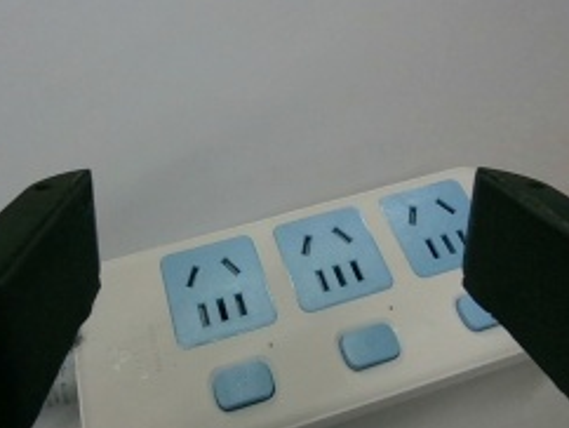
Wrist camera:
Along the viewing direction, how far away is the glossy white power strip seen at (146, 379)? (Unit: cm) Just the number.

15.9

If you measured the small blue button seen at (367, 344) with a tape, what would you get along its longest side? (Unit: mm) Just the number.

18

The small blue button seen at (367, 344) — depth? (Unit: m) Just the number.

0.163

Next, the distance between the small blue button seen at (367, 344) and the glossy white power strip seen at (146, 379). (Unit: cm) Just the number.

7.1

